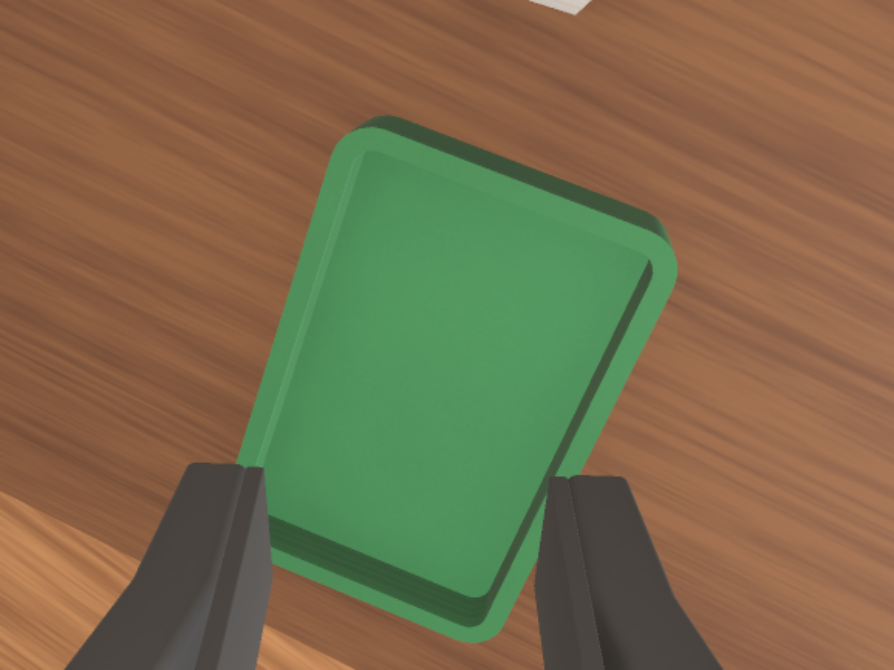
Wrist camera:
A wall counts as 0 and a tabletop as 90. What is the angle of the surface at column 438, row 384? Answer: Approx. 90°.
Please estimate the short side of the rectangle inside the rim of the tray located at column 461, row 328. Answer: Approx. 47 millimetres.
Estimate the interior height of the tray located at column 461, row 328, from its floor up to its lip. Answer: Approx. 8 millimetres.
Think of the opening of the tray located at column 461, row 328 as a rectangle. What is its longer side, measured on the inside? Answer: Approx. 74 millimetres.
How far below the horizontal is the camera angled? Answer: Approx. 66°.
